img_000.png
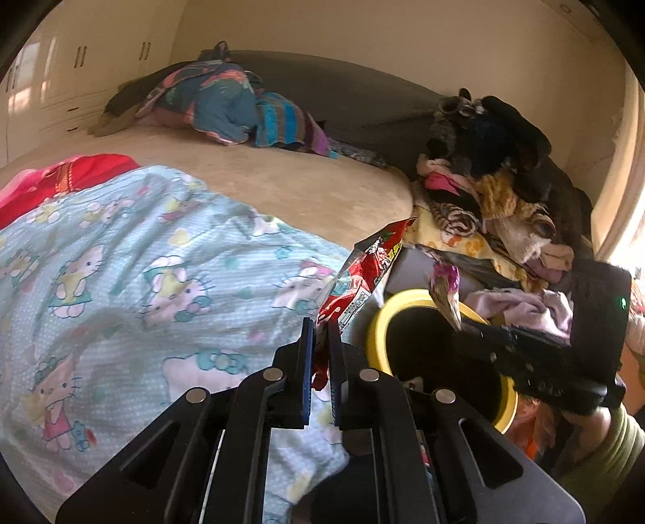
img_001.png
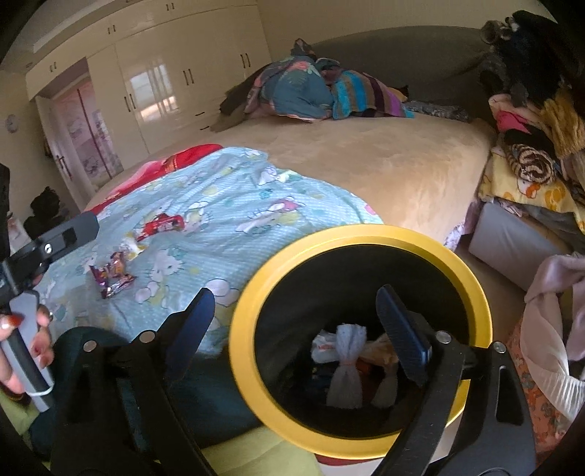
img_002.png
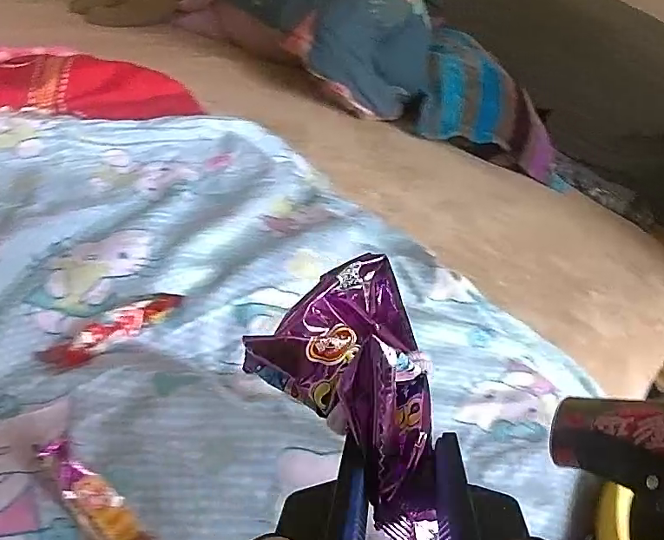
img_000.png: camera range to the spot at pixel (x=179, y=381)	18.0 cm
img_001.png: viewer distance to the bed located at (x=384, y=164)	49.9 cm
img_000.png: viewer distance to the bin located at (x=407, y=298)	36.2 cm
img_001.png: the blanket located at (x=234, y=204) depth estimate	43.4 cm
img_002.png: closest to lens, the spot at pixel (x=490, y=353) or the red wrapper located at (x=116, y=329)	the red wrapper located at (x=116, y=329)
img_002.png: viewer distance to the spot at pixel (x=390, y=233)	56.3 cm
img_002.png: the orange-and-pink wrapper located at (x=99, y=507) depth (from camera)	20.8 cm
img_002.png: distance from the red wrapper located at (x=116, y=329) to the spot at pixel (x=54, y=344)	4.5 cm
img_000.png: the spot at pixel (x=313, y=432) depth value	19.9 cm
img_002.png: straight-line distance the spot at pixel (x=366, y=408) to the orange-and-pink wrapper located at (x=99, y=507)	16.9 cm
